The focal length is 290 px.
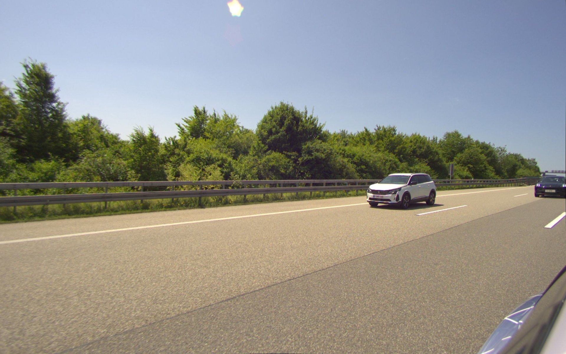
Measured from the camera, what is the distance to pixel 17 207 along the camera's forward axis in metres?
9.85

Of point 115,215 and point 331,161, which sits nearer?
point 115,215

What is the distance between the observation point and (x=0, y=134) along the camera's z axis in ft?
49.6

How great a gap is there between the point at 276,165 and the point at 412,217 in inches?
523

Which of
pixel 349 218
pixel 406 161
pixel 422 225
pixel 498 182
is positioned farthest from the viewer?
pixel 498 182

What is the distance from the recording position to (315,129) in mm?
29016

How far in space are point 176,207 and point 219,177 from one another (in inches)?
160

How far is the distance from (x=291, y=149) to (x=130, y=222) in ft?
55.2

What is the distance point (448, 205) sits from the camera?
14.5 meters

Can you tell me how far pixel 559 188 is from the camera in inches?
833

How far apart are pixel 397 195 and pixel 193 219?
8903 mm

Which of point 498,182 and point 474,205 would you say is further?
point 498,182

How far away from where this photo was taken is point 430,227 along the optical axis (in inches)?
332

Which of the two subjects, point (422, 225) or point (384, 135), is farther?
point (384, 135)

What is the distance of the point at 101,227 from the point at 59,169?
26.3ft

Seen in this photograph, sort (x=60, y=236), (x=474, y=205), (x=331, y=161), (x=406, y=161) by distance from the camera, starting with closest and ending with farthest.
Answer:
(x=60, y=236) < (x=474, y=205) < (x=331, y=161) < (x=406, y=161)

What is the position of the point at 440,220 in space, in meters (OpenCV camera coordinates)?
(5.42, 1.51, 9.80)

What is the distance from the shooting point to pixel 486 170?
52.9m

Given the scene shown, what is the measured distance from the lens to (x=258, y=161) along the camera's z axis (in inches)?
900

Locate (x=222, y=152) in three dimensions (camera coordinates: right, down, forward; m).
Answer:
(-4.02, -1.40, 20.58)

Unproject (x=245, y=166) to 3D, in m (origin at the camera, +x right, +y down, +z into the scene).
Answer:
(-2.35, -0.50, 20.34)

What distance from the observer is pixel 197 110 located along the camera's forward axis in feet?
87.6

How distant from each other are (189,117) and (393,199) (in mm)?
19329
